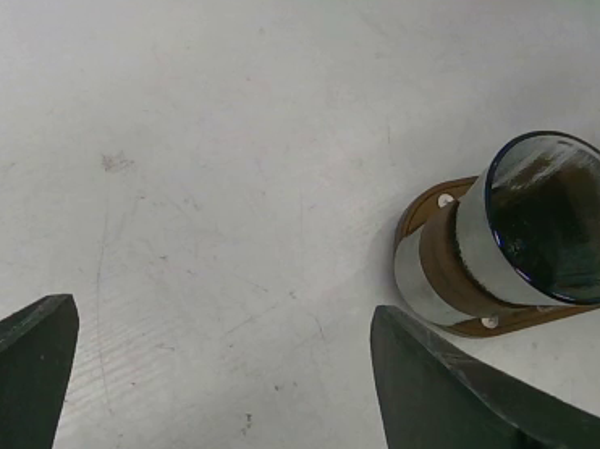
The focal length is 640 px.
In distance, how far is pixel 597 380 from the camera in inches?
17.11

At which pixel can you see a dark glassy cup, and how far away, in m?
(561, 217), 0.339 m

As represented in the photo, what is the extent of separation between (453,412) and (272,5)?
402 millimetres

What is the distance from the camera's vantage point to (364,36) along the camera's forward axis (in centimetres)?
46.5

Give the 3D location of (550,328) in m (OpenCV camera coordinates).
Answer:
(0.166, 0.070, 0.436)

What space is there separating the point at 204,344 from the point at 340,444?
0.324 ft

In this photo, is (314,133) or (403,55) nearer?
(314,133)

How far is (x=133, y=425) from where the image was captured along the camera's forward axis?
13.44 inches

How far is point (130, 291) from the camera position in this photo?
36.3 cm

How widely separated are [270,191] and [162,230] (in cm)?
7.4

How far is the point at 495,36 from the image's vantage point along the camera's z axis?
1.636 ft

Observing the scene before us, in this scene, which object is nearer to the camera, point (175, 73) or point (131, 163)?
point (131, 163)

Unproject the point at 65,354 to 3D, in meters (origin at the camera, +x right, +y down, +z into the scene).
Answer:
(-0.053, 0.029, 0.139)

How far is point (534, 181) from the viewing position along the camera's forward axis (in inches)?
13.27

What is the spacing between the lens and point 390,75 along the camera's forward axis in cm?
46.1

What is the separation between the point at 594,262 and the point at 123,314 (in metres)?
0.248

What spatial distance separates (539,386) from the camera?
42.1 cm

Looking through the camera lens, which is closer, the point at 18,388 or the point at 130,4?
the point at 18,388
